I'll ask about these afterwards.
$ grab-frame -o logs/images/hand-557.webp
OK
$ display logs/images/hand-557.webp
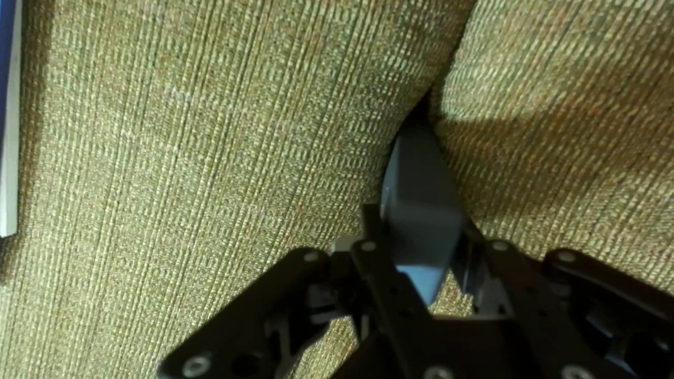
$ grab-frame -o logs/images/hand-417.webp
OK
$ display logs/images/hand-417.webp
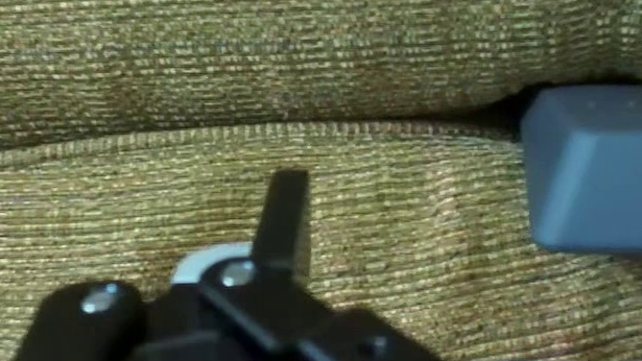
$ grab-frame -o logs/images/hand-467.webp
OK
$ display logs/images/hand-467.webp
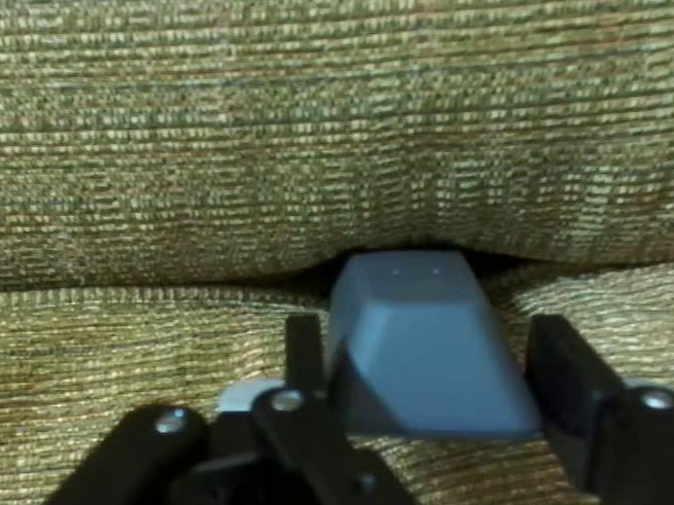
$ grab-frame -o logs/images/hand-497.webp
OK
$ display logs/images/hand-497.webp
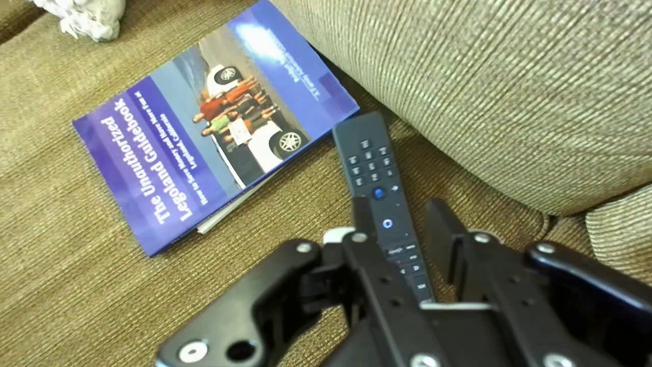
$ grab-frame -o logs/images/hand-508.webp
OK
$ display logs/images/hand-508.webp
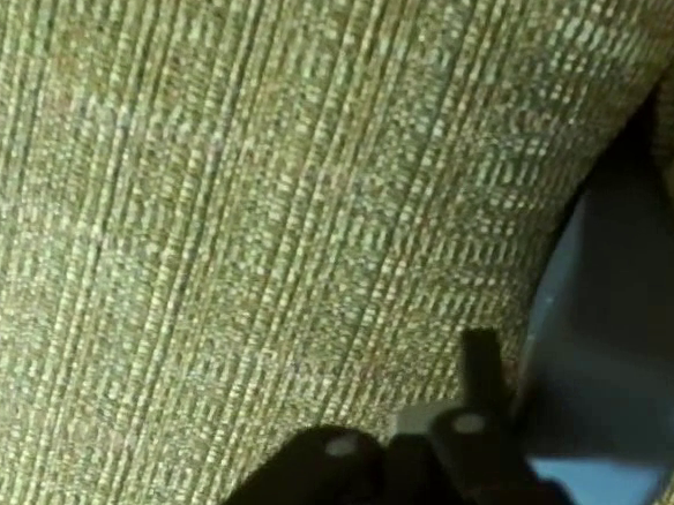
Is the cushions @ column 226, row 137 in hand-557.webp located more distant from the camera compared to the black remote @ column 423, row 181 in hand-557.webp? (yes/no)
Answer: Yes.
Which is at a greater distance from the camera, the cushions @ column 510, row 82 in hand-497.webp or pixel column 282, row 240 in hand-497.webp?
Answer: Pixel column 282, row 240 in hand-497.webp.
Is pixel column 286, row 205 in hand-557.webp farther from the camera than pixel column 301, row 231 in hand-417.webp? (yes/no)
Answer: Yes.
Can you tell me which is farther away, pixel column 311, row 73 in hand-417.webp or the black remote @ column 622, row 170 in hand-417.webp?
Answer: Pixel column 311, row 73 in hand-417.webp.
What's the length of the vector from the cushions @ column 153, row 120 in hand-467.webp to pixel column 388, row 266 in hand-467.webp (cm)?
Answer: 7.1 centimetres.
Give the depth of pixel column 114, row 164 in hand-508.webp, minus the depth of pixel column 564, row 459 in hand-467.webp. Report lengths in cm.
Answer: 5.2 centimetres.
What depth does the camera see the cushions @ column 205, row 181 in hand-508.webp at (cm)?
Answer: 19.8 centimetres.
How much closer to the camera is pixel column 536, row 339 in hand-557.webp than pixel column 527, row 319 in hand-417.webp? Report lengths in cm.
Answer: 13.8 centimetres.
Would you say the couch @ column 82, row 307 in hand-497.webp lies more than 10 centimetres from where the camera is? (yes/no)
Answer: Yes.
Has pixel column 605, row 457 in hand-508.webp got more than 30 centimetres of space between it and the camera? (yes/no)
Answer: No.
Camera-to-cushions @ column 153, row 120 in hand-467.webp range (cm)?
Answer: 19.1 centimetres.
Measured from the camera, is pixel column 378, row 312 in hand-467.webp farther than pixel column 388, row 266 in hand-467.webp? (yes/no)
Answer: No.
